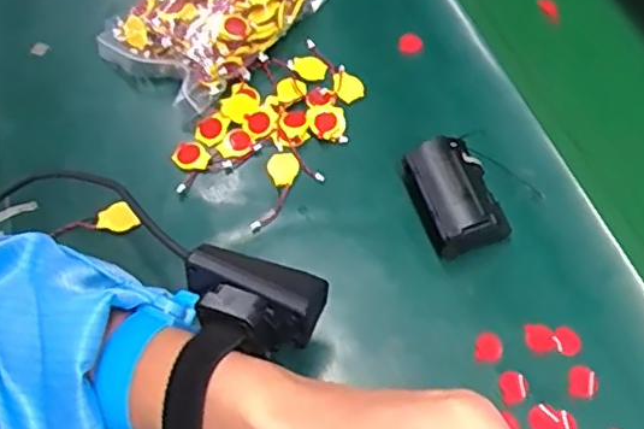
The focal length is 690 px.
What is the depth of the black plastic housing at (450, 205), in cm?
43.0
